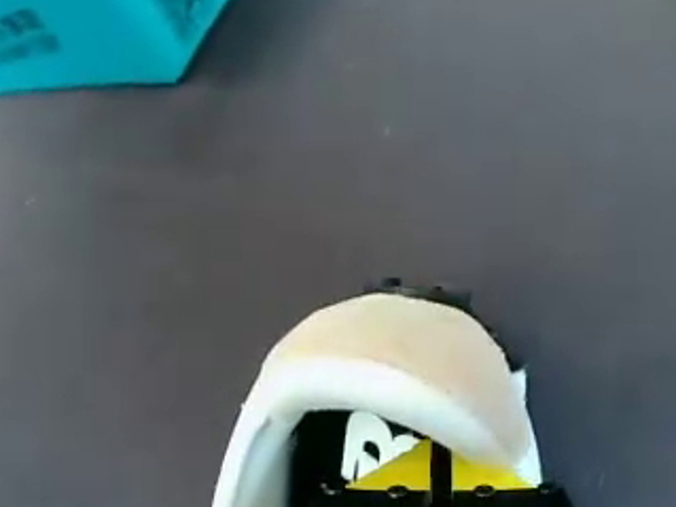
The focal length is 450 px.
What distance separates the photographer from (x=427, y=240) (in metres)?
0.194

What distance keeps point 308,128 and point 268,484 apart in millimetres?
170

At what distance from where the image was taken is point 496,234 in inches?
7.41

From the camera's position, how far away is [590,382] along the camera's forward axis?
6.36 inches

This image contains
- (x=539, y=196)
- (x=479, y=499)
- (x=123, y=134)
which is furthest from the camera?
(x=123, y=134)

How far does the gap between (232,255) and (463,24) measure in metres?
0.177

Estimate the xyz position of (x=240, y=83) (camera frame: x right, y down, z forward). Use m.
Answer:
(-0.060, -0.097, 0.242)

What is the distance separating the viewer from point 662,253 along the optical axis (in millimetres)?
168

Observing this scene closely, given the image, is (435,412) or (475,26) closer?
(435,412)

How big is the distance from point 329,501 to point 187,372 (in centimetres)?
14.1

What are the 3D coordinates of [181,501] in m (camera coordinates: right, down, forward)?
(-0.083, 0.116, 0.184)

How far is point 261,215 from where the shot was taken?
215mm

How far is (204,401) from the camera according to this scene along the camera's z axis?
7.68 inches

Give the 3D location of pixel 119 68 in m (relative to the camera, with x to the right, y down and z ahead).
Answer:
(-0.147, -0.117, 0.248)

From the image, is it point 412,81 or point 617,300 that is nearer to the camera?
point 617,300

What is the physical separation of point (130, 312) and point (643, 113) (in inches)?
11.46

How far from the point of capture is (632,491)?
0.468 feet

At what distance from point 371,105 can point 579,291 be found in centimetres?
13.6

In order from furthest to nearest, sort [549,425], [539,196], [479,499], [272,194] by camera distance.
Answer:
[272,194] → [539,196] → [549,425] → [479,499]

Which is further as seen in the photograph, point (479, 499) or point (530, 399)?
point (530, 399)

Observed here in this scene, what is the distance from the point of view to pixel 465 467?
86 mm

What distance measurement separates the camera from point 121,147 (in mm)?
250

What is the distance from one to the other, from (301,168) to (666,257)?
18.2cm
